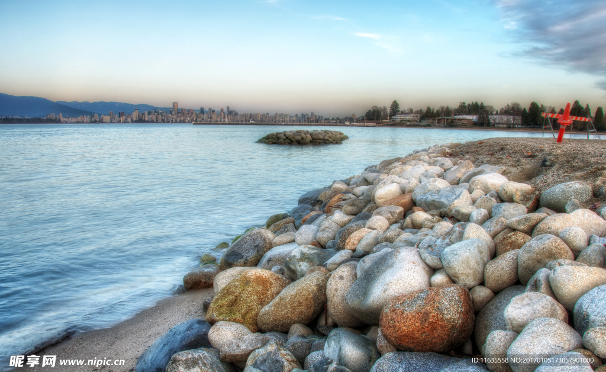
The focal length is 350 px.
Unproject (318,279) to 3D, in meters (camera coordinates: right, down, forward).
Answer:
(0.16, 0.99, 3.75)

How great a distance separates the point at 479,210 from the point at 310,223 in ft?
12.2

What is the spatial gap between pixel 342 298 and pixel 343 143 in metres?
41.8

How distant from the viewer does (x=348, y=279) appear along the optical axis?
3.59m

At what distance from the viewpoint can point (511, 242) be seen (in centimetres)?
315

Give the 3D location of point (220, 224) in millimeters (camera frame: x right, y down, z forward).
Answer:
(-2083, 963, 8938)

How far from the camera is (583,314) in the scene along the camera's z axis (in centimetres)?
211

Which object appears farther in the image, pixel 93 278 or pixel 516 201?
pixel 93 278

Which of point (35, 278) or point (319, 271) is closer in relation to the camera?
point (319, 271)

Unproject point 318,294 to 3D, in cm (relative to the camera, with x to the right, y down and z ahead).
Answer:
(16, 111, 363)

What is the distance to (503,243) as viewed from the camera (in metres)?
3.18

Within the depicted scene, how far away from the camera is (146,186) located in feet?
45.3

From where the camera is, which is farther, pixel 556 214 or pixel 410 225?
pixel 410 225

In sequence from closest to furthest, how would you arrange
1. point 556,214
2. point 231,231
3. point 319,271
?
point 556,214 < point 319,271 < point 231,231

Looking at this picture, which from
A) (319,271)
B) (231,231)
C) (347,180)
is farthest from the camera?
(347,180)

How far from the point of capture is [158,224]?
28.5ft

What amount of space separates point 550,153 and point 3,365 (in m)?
8.68

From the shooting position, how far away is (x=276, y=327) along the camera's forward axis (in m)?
3.59

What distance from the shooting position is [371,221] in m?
4.99

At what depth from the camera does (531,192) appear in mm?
4379

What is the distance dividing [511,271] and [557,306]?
1.85ft

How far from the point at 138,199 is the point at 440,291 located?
1093 centimetres

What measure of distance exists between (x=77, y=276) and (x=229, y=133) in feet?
224
